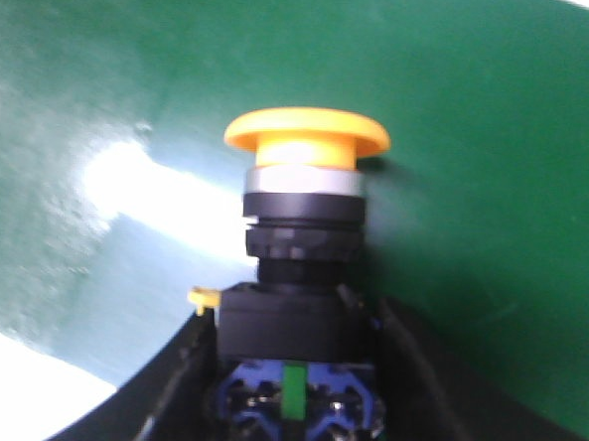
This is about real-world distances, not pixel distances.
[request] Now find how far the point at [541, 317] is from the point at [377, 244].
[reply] 4.7 cm.
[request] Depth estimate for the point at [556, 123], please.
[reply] 13.8 cm.
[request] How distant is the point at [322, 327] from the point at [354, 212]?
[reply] 2.4 cm.
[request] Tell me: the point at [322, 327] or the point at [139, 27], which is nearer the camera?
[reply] The point at [322, 327].
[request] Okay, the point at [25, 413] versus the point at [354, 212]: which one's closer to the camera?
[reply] The point at [354, 212].
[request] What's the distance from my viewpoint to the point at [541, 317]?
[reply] 13.3 cm.
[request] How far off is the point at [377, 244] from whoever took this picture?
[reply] 13.9 cm.
